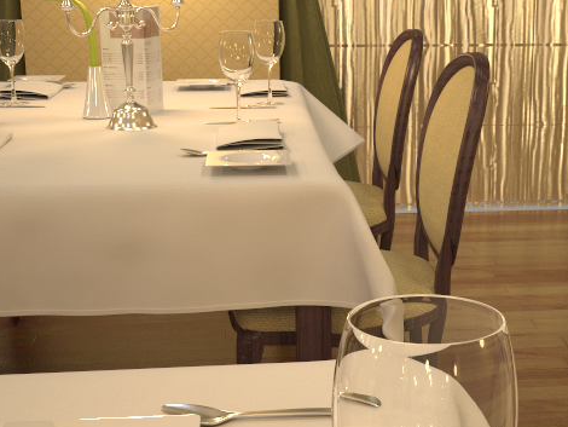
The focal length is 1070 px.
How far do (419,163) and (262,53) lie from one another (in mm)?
655

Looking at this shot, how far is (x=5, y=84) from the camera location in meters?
3.57

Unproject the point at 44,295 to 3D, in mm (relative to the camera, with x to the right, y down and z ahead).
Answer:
(-439, 152, 2002)

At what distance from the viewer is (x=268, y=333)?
2.17 m

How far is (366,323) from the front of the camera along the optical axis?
1.70ft

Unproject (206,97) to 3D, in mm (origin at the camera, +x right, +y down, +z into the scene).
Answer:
(-227, -341, 3204)

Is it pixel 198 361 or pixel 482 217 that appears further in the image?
pixel 482 217

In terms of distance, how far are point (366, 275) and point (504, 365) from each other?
1.49 m

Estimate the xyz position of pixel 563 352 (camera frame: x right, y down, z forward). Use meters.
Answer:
(0.85, 0.42, 3.19)

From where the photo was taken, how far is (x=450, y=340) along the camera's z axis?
0.53 meters

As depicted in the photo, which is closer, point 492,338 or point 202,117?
point 492,338

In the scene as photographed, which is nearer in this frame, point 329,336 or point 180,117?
point 329,336

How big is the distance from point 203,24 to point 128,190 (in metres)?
2.83

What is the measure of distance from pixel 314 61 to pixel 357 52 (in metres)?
0.25

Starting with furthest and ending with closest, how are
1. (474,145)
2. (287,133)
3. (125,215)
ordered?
(287,133), (474,145), (125,215)

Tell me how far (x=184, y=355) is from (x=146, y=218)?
1.34m

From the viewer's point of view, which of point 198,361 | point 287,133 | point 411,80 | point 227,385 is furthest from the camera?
point 198,361

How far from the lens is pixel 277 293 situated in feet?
6.68

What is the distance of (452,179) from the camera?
2.21m

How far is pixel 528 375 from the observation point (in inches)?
119

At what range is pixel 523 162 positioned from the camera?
5.07m

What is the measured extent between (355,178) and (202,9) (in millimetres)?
1018

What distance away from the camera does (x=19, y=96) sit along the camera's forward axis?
3.19 m
